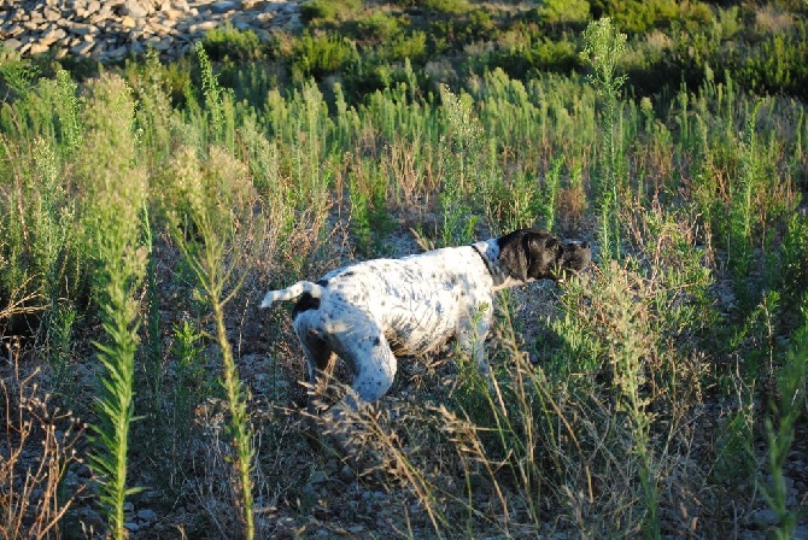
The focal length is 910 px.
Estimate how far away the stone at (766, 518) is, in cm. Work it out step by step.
Endpoints: (753, 520), (779, 516)
Real size ≈ 8.8 cm
Size in pixels = sqrt((779 - 753)^2 + (520 - 516)^2) = 26 px
Depth = focal length * real size / size in pixels = 910 * 8.8 / 26 = 308.0 cm
